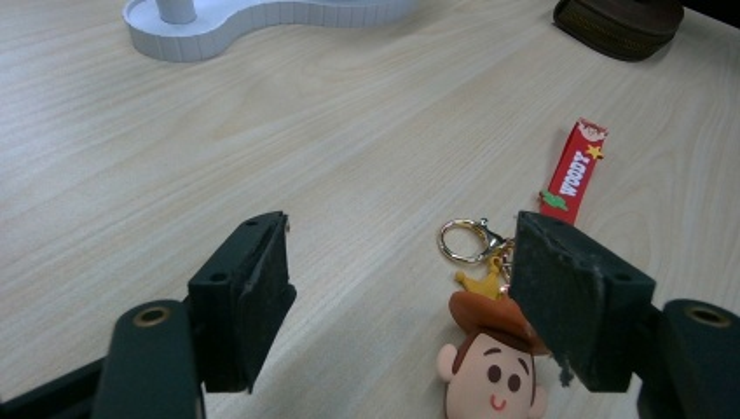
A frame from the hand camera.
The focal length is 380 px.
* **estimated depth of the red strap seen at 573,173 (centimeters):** 19.4
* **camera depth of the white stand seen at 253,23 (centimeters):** 24.7
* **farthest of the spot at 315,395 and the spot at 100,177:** spot at 100,177
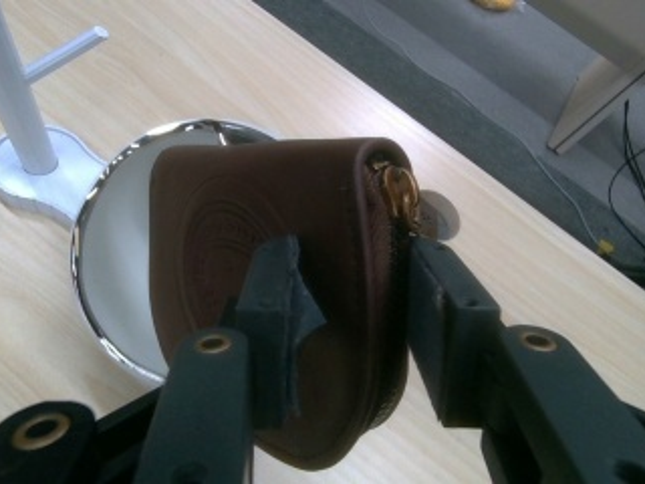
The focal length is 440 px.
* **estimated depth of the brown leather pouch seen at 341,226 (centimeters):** 9.0
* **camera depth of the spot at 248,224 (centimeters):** 11.4
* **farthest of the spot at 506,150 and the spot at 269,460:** spot at 506,150
